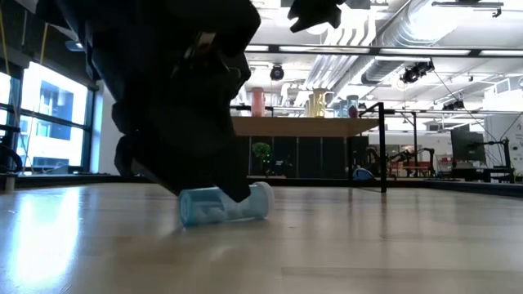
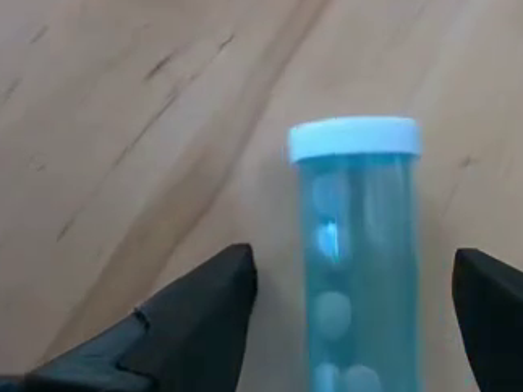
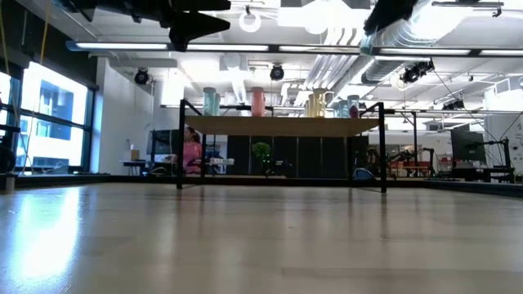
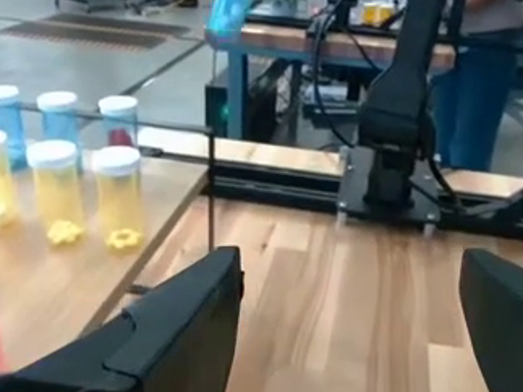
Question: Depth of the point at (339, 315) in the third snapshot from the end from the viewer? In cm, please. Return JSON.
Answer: {"result_cm": 10.5}

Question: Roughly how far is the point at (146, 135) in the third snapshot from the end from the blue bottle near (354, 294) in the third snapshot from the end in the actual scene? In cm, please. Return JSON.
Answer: {"result_cm": 5.4}

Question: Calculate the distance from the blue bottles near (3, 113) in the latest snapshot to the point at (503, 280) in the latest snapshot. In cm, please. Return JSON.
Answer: {"result_cm": 39.0}

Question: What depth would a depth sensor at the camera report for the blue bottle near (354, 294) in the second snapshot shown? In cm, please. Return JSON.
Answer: {"result_cm": 10.4}

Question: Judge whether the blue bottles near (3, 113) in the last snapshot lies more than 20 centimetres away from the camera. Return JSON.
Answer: {"result": true}

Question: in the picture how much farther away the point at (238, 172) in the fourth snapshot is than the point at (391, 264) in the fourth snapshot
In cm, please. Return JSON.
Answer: {"result_cm": 14.8}

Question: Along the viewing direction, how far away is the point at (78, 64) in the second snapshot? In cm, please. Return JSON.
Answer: {"result_cm": 11.1}

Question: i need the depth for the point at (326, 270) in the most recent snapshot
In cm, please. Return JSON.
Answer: {"result_cm": 55.7}

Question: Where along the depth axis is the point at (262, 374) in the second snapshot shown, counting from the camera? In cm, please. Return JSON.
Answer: {"result_cm": 11.5}

